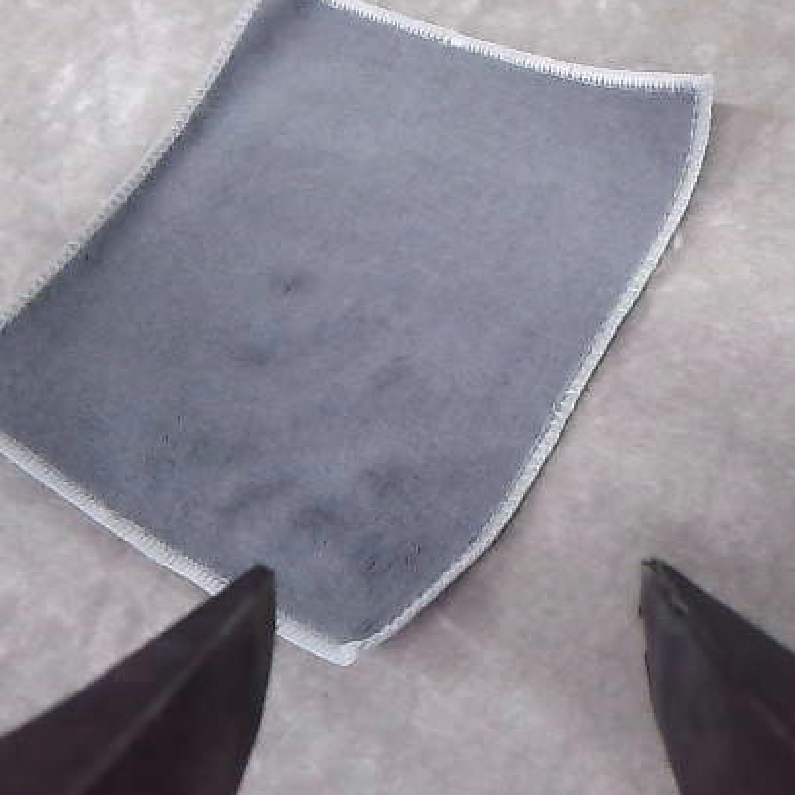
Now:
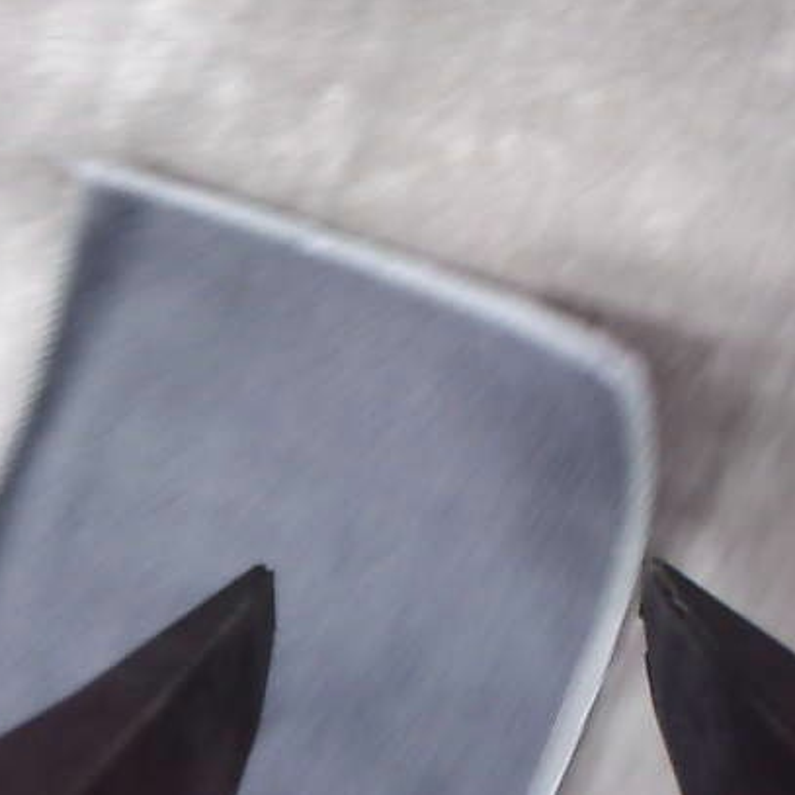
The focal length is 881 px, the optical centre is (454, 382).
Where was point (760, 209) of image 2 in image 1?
[766, 47]
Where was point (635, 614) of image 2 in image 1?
[677, 238]
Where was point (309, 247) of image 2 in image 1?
[451, 42]
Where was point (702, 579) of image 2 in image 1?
[720, 219]
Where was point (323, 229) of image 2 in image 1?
[458, 37]
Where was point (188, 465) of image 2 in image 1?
[329, 169]
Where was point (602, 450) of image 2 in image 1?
[660, 159]
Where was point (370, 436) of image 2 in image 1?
[490, 153]
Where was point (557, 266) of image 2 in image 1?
[636, 66]
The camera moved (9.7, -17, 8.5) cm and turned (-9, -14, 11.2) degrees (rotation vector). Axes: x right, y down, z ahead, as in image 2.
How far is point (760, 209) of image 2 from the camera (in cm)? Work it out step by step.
Match in image 1: (766, 47)
Lens distortion: small
With the camera's turn undone = (766, 47) rotated by (9, 14, -11.2) degrees = (972, -271)
Parallax in y = -271 - 209 = -480 px
Pixels from centre = -271 - 382 = -653 px
Depth = (focal length × move down - pixels from centre × move ahead) / parallax = (881 × (-17) - (-653) × 8.5) / (-480) = (-14977 - (-5550.5)) / (-480) = -9426.5 / (-480) = 19.6 cm
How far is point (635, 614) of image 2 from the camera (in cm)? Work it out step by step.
Match in image 1: (677, 238)
Lens distortion: small
With the camera's turn undone = (677, 238) rotated by (9, 14, -11.2) degrees = (889, -1)
Parallax in y = -1 - 614 = -615 px
Pixels from centre = -1 - 382 = -383 px
Depth = (focal length × move down - pixels from centre × move ahead) / parallax = (881 × (-17) - (-383) × 8.5) / (-615) = (-14977 - (-3255.5)) / (-615) = -11721.5 / (-615) = 19.1 cm
